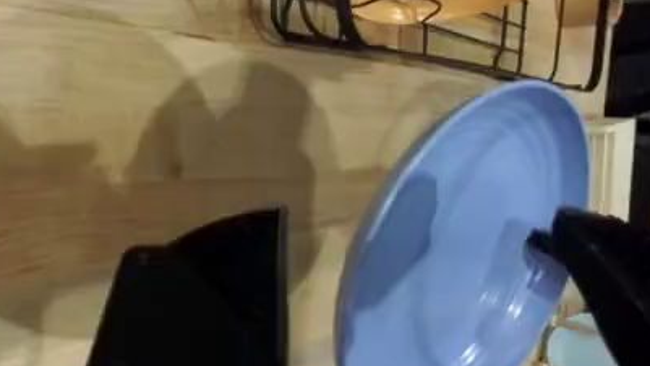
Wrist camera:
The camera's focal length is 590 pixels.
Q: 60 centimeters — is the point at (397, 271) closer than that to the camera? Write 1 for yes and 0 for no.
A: 1
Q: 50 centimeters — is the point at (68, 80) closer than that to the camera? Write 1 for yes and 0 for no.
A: 1
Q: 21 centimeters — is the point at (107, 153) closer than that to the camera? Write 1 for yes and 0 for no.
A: 0
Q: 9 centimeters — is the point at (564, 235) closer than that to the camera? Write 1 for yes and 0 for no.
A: 0
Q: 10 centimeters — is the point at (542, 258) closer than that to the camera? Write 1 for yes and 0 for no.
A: 0
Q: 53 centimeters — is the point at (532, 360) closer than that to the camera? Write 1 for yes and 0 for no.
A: 0
